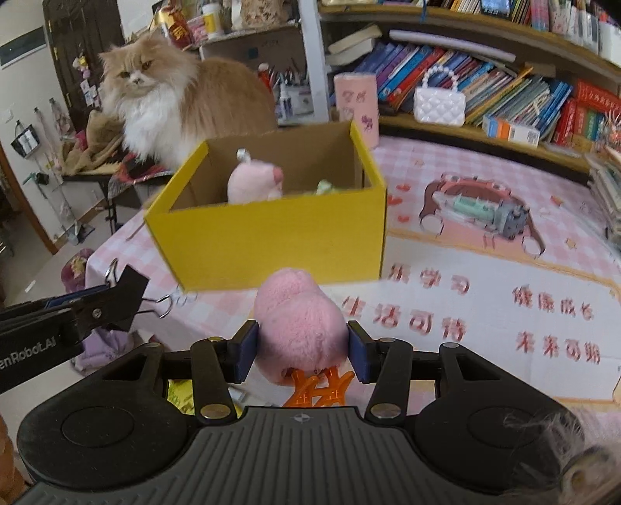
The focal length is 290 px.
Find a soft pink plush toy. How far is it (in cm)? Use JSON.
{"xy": [302, 330], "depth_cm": 11.5}
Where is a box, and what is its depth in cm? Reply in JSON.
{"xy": [212, 244], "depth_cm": 28.4}
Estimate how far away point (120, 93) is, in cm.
35.2
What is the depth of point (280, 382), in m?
0.123
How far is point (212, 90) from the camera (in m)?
0.421
